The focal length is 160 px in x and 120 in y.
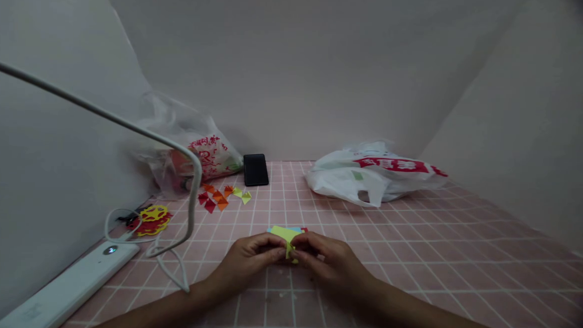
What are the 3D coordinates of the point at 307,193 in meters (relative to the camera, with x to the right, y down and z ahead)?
(0.047, 0.115, 0.460)

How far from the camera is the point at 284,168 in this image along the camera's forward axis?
0.60 meters

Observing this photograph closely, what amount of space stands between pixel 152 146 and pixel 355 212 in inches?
21.69

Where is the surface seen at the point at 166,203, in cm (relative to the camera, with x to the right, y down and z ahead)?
(-35.0, 14.6, 38.4)

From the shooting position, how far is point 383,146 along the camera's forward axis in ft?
2.00

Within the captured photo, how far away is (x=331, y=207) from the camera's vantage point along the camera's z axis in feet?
1.36

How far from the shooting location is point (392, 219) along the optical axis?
385 mm

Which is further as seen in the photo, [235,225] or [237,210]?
[237,210]

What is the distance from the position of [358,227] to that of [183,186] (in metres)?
0.48

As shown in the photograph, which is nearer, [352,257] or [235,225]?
[352,257]

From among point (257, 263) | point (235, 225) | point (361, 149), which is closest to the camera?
point (257, 263)

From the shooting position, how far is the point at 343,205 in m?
0.42

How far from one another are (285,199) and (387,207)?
264mm

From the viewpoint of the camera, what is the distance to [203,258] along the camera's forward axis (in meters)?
0.26

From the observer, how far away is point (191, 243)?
0.28 metres

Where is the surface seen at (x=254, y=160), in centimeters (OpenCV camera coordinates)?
(-13.3, -1.7, 55.1)

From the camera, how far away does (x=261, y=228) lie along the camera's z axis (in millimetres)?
329

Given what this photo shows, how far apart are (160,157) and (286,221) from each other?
0.38 m

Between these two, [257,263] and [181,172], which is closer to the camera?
[257,263]

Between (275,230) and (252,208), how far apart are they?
0.338ft

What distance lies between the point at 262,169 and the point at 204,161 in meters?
0.19

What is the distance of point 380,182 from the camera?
0.38 m

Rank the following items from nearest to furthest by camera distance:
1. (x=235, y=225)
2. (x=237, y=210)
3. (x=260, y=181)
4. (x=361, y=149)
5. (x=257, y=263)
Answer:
1. (x=257, y=263)
2. (x=235, y=225)
3. (x=237, y=210)
4. (x=260, y=181)
5. (x=361, y=149)
